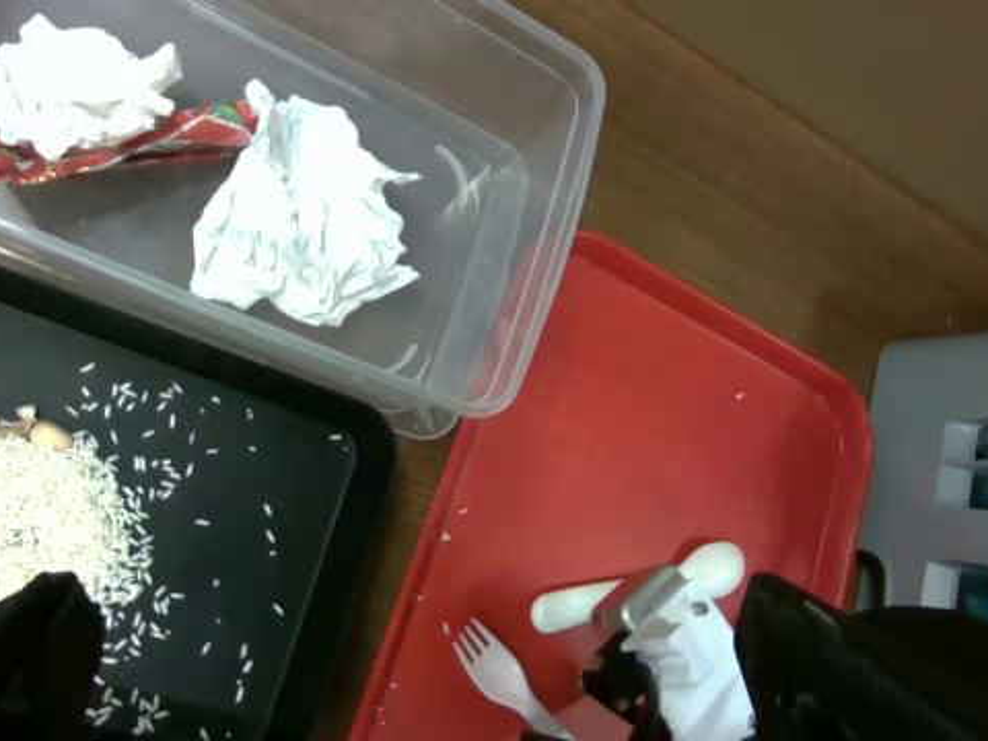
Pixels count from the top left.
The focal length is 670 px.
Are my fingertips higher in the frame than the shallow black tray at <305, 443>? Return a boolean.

false

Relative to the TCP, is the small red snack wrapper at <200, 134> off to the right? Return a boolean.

false

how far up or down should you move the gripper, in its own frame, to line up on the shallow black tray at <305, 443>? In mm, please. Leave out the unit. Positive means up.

-114

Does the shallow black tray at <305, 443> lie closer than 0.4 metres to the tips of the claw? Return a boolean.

true

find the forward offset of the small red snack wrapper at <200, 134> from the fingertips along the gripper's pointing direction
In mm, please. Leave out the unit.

271

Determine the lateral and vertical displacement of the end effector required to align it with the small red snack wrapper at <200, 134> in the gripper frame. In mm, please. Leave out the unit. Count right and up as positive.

[-106, 34]

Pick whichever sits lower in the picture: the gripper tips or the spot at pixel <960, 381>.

the gripper tips

